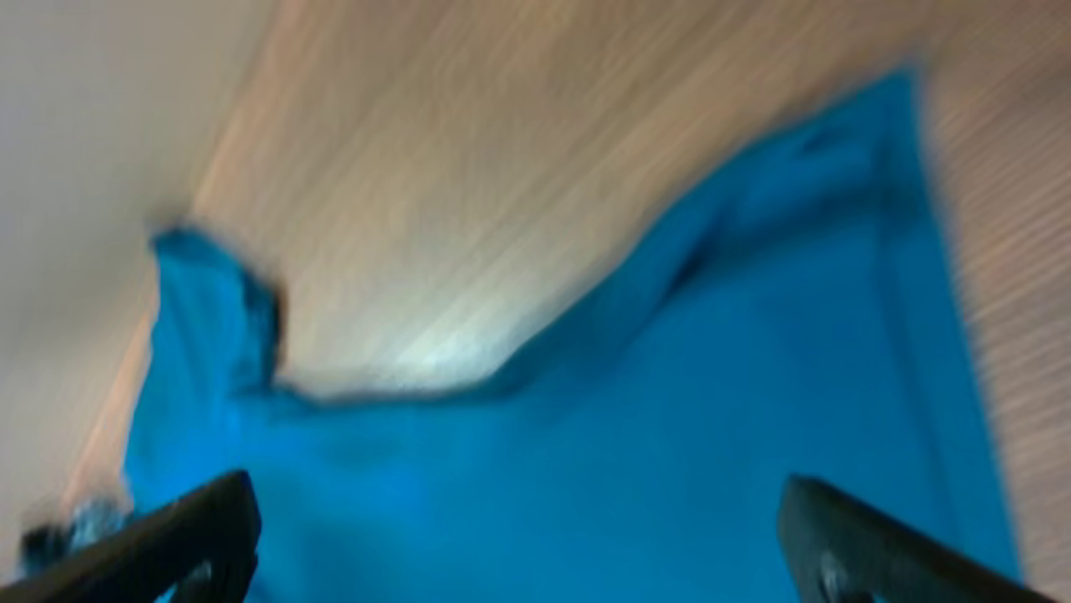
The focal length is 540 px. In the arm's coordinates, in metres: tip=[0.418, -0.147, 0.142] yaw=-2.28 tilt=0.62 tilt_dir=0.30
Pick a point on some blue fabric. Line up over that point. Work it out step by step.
Blue fabric: pixel (757, 359)
Going straight down, the gripper lands at: (724, 350)
Gap right in the image: about 0.013 m
Gap up in the image: about -0.002 m
Image right, in the arm's axes = (cos(yaw), sin(yaw)) = (cos(-2.28), sin(-2.28)) = (-0.651, -0.759)
Image up, in the arm's axes = (-sin(yaw), cos(yaw)) = (0.759, -0.651)
Move = gap right * image right + gap up * image up = 0.013 * (-0.651, -0.759) + (-0.002) * (0.759, -0.651) = (-0.010, -0.009) m
Target = tip + move = (0.418, -0.147) + (-0.010, -0.009) = (0.408, -0.156) m
Length of the move = sqrt((-0.010)^2 + (-0.009)^2) = 0.013 m
Lined up before the move (within 0.02 m)? 0.013 < 0.02, so yes
